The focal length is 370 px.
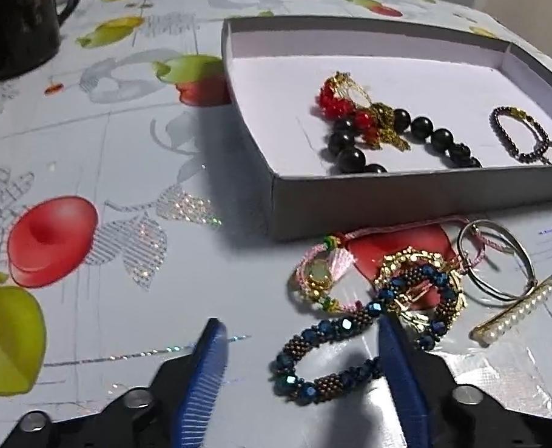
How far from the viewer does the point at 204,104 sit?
231mm

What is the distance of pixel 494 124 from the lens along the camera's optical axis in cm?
24.2

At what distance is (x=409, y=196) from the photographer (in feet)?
0.499

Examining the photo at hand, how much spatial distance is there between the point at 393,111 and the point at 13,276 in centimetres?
22.5

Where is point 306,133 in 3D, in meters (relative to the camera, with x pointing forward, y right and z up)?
(0.211, 0.017, 0.052)

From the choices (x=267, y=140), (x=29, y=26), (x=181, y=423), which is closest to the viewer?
(x=181, y=423)

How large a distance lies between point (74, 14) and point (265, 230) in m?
0.432

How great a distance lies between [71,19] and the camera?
363mm

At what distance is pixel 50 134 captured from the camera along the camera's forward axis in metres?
0.206

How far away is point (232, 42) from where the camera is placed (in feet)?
0.868

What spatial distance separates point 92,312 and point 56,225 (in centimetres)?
5.5

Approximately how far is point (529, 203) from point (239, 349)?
18.5 centimetres

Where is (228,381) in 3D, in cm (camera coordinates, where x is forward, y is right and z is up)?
(12.0, -1.7, -5.4)

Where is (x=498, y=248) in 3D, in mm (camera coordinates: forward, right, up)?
(166, 113, -12)

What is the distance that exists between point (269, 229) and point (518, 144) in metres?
0.205

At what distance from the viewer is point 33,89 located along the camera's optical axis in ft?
0.812

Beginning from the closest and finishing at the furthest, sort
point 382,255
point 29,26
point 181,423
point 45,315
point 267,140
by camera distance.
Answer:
1. point 181,423
2. point 45,315
3. point 382,255
4. point 267,140
5. point 29,26

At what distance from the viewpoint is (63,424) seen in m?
0.070

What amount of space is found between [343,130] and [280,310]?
0.335ft

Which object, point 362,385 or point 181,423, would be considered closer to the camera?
point 181,423

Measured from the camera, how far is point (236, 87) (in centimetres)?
24.4

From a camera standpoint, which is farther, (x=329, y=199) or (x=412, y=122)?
(x=412, y=122)

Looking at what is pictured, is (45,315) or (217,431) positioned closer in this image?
(217,431)
